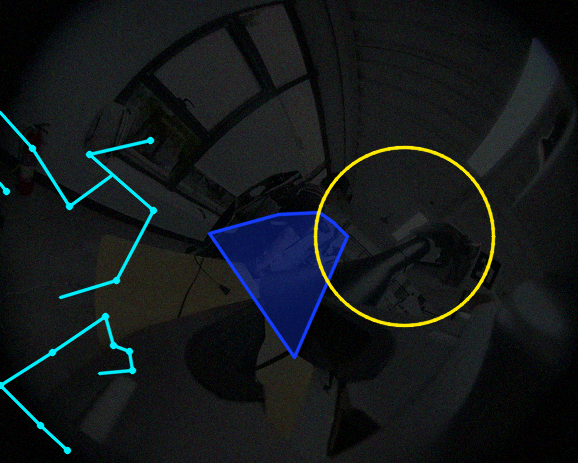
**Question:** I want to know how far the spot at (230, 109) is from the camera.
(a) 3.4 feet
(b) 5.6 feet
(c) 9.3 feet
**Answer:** a

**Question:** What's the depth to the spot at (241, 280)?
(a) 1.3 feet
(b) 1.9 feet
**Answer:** b

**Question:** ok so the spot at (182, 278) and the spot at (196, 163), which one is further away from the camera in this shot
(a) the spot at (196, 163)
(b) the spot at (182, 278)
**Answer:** a

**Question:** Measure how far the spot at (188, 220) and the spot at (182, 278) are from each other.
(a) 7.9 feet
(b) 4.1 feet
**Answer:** b

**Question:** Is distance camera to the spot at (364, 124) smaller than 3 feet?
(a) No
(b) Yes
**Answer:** a

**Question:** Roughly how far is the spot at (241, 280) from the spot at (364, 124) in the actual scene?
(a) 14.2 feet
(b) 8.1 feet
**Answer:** b

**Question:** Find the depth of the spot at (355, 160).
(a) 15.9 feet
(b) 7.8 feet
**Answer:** b

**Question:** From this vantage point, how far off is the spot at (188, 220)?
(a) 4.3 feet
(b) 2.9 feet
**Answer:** a

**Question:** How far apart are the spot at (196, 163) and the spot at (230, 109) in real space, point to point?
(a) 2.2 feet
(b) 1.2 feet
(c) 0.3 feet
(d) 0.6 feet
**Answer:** a

